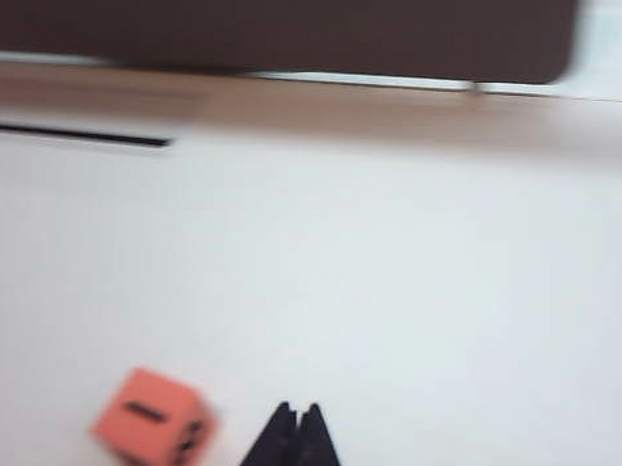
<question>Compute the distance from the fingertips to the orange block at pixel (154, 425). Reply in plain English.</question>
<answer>Distance from the fingertips to the orange block at pixel (154, 425): 314 millimeters.</answer>
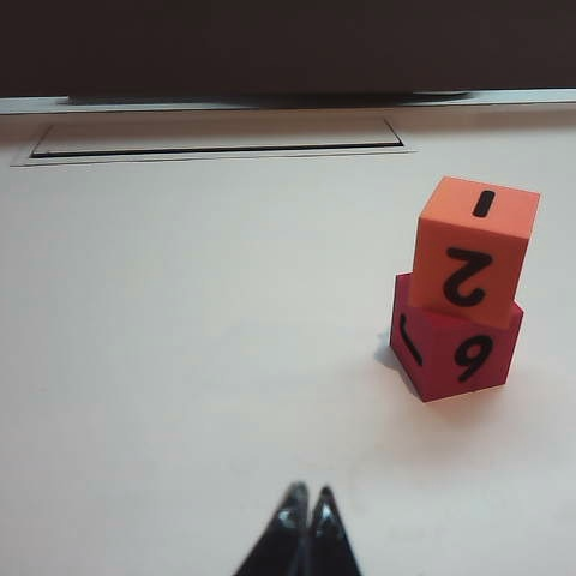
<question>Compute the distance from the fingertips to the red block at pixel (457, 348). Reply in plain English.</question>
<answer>Distance from the fingertips to the red block at pixel (457, 348): 191 millimeters.</answer>
